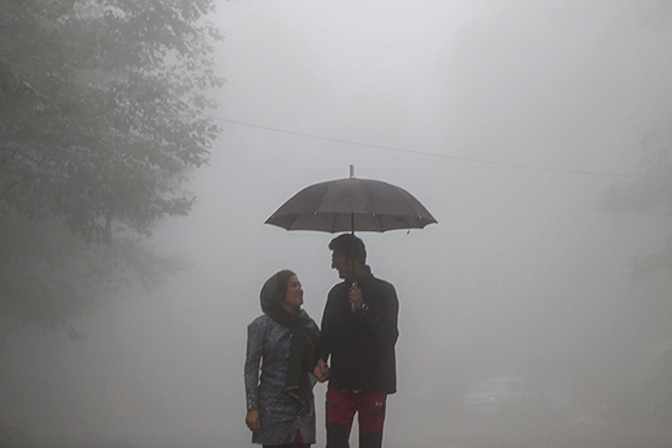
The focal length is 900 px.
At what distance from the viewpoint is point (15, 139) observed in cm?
1246

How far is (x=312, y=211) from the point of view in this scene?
5.96m

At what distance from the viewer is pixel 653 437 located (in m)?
18.0

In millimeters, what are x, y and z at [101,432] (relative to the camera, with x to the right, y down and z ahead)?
(-6943, 6187, 26133)

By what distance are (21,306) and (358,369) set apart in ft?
53.3

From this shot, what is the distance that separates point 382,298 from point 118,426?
27340mm

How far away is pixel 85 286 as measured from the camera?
23815 mm

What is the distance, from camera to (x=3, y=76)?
32.1 ft

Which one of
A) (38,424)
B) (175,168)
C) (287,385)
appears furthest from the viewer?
(38,424)

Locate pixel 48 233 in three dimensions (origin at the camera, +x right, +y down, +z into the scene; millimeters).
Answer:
(-6301, 200, 19214)

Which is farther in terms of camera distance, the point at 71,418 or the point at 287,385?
the point at 71,418

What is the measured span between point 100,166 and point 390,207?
8.30 meters

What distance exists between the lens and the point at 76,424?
30.1 metres

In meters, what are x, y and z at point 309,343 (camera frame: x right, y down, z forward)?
(-0.17, 0.77, 5.81)

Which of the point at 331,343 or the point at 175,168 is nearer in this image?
the point at 331,343

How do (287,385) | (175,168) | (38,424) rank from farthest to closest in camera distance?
1. (38,424)
2. (175,168)
3. (287,385)

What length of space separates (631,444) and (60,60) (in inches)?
436

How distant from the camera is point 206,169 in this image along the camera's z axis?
2580 inches

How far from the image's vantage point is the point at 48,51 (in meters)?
12.6

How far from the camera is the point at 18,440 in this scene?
19.0m

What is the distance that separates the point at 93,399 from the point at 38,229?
1922cm

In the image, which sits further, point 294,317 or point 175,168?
point 175,168

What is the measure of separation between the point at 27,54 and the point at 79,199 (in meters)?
2.38
